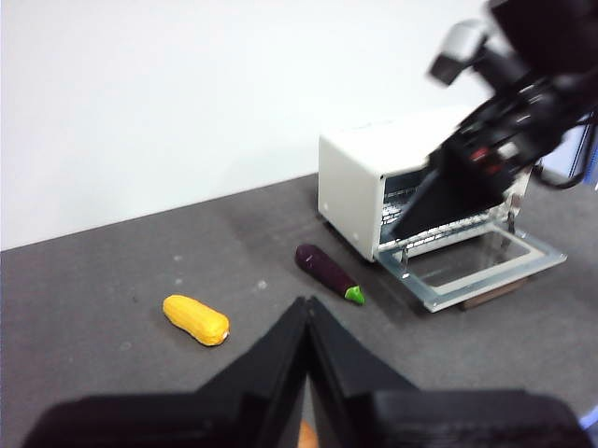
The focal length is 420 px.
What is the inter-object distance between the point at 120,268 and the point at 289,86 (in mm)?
530

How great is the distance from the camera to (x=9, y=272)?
776mm

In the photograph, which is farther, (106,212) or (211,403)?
(106,212)

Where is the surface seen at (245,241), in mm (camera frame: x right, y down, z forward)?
(-123, 34, 851)

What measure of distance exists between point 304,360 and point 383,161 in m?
0.60

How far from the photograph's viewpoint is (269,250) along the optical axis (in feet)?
2.70

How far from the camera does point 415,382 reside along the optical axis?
57.1 cm

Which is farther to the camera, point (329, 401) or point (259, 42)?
point (259, 42)

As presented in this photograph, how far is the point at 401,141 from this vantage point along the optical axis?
75.2cm

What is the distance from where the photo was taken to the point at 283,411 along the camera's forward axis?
0.09 metres

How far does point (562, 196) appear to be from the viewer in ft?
3.22

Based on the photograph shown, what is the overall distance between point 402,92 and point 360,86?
142mm

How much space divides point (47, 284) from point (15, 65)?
37.3 centimetres

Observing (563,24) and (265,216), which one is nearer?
(563,24)

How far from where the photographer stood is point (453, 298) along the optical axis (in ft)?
2.09

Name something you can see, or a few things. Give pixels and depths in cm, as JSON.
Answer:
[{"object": "oven", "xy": [360, 187], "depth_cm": 71.4}]

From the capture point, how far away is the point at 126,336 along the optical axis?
0.64 metres

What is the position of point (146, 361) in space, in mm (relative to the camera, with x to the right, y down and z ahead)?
(-227, 195, 604)
